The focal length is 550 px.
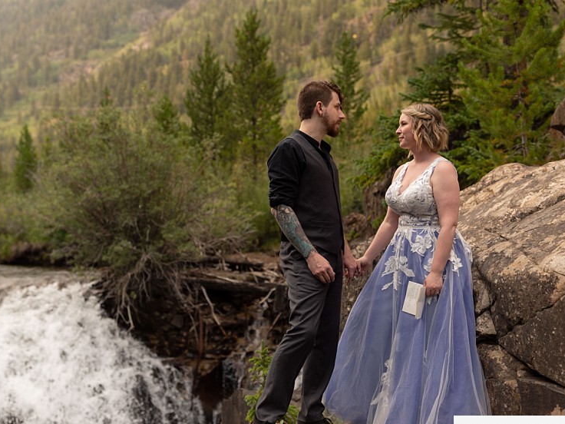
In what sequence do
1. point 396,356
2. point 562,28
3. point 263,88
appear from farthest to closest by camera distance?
point 263,88
point 562,28
point 396,356

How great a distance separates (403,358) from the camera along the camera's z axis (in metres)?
3.74

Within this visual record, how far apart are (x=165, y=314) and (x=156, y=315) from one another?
0.59 feet

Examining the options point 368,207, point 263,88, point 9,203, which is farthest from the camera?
point 263,88

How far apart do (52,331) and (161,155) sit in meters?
3.92

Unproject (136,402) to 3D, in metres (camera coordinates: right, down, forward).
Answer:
(-2.41, 3.13, 8.87)

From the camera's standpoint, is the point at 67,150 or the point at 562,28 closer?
the point at 562,28

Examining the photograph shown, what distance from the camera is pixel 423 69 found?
9991 mm

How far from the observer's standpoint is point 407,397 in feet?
11.8

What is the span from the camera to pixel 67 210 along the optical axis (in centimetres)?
1055

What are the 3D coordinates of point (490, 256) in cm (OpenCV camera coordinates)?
(151, 32, 403)

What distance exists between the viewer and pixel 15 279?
12746 mm

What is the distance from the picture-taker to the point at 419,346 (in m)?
3.68

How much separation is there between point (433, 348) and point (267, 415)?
1.19m

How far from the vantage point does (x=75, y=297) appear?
1066 centimetres

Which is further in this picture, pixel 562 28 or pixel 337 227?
pixel 562 28

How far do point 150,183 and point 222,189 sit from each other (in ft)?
7.06

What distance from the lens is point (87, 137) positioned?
11.3 metres

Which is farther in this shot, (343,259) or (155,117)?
(155,117)

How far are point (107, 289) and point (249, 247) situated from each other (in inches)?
213

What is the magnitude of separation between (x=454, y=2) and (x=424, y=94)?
1966 millimetres

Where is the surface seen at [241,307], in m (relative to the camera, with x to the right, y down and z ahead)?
(-0.79, 1.84, 10.46)

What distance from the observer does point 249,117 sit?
95.2 ft
